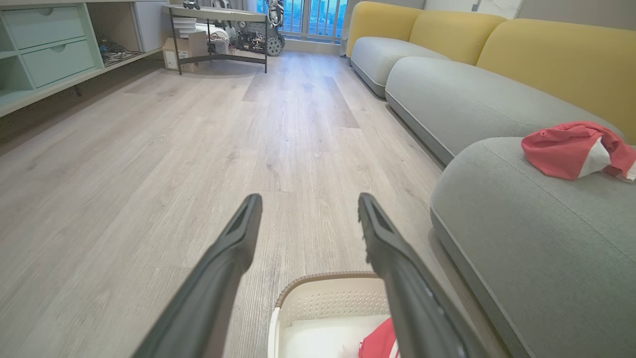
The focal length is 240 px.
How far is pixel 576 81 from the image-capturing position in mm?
1032

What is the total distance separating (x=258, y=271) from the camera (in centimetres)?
60.6

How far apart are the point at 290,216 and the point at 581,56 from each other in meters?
1.457

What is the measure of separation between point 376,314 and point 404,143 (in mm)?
988

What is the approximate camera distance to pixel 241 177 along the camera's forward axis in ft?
2.994

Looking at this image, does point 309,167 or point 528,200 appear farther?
point 309,167

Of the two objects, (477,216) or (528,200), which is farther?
(477,216)

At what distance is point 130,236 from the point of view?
2.134ft

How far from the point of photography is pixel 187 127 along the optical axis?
119.9 cm

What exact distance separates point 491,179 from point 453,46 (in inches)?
71.74

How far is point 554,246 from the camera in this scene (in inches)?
14.77

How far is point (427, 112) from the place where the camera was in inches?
47.70

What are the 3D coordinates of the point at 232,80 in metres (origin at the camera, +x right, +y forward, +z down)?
(-0.655, 1.914, -0.712)

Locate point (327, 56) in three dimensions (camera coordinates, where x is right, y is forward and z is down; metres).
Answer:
(0.156, 3.292, -1.557)

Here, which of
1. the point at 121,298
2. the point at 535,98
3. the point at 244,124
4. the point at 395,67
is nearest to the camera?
the point at 121,298

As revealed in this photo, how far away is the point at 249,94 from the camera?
1697 mm

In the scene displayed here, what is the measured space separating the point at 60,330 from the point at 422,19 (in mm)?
3110

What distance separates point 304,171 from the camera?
99.0 centimetres

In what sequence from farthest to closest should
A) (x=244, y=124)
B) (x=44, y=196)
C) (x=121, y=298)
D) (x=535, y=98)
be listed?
(x=244, y=124) → (x=535, y=98) → (x=44, y=196) → (x=121, y=298)

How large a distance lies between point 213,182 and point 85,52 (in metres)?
1.059

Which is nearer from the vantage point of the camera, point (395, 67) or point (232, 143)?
point (232, 143)

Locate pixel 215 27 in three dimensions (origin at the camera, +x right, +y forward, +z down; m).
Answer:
(-1.161, 2.792, -1.676)

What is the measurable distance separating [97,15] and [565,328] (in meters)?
2.495
